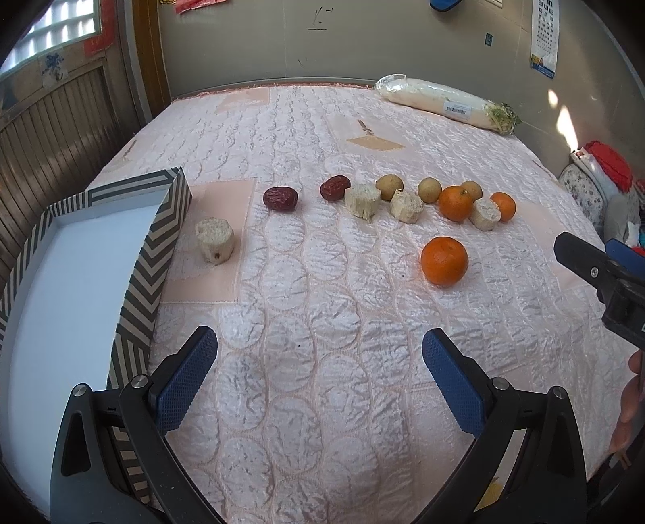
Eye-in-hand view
Question: Depth reading at the spot at (341, 298), in centimetres? Spell it out.
Answer: fifteen centimetres

Question: Okay, the spot at (251, 168) versus the spot at (332, 461): which one's closer to the camera?
Answer: the spot at (332, 461)

Question: Depth of the spot at (264, 117) from the viewer, in centimetres? Spell it out.
Answer: thirty-three centimetres

Question: Range to the spot at (473, 156), in centimetres? Spell it out.
Answer: thirty centimetres

